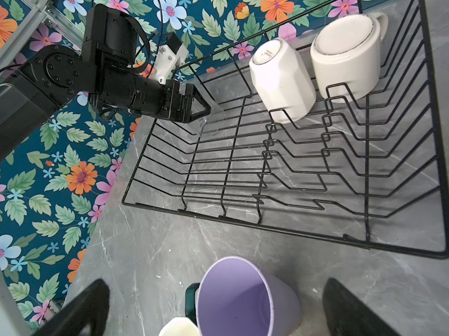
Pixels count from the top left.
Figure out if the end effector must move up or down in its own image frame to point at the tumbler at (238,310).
down
